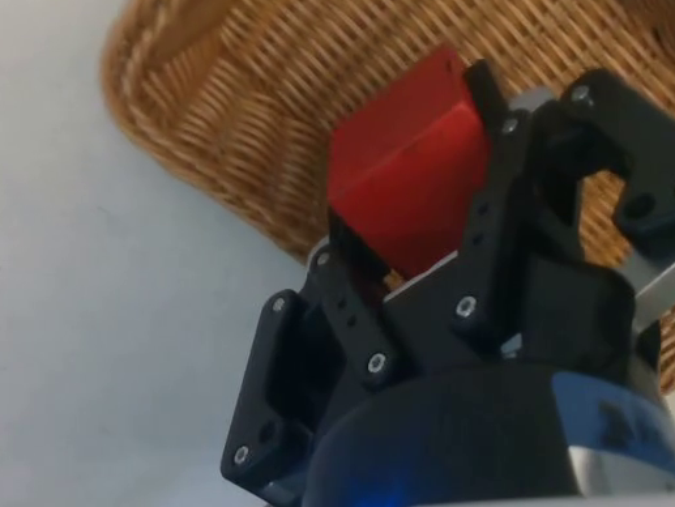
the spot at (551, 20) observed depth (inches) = 13.0
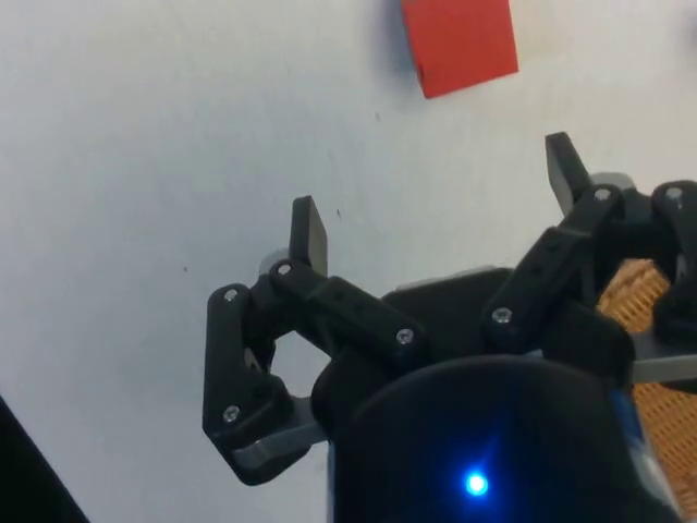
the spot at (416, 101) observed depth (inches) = 15.6
